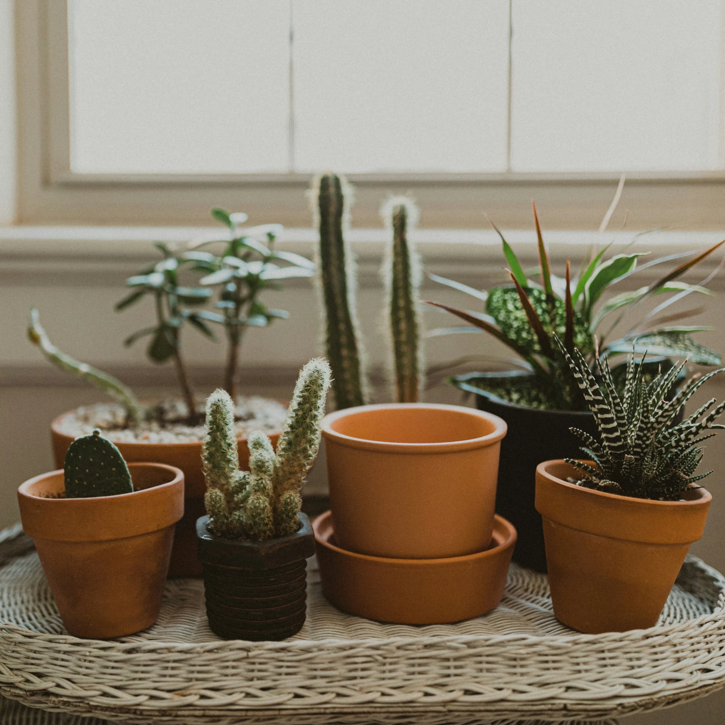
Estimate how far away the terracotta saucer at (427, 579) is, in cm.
60.8
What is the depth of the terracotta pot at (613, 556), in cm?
56.0
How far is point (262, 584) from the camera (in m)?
0.56
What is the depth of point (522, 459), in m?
0.70
